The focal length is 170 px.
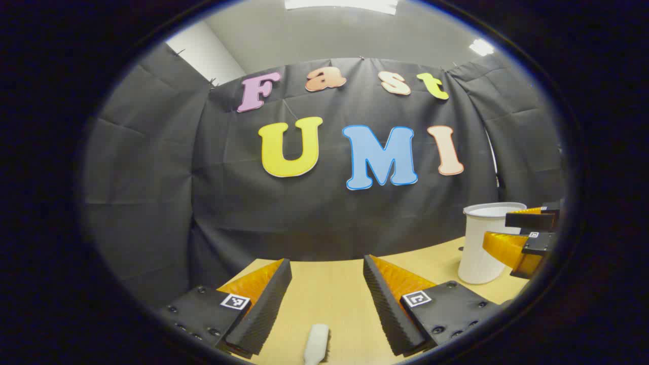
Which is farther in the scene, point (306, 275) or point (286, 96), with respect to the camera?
point (286, 96)

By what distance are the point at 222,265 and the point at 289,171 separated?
37.11 inches

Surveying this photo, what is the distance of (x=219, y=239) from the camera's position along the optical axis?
0.878m

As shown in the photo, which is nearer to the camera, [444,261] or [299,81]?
[444,261]

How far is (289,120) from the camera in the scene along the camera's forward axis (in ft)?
2.946

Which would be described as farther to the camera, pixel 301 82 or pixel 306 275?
pixel 301 82

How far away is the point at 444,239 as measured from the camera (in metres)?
0.827

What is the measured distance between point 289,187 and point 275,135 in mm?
359

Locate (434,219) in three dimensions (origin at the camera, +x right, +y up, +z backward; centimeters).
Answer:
(65.6, -23.8, -83.9)

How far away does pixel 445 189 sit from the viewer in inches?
33.21

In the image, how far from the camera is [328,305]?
0.382m

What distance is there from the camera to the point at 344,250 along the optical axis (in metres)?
0.852

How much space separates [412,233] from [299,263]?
0.664 m

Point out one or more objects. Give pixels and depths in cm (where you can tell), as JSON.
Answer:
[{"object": "small broom", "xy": [316, 343]}, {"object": "wooden desktop", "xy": [334, 288], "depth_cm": 49.1}]

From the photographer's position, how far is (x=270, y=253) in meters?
0.866

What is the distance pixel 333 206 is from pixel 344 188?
0.396 ft

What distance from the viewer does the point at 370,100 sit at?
0.875m

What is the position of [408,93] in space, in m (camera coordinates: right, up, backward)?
(0.564, 0.733, -0.872)
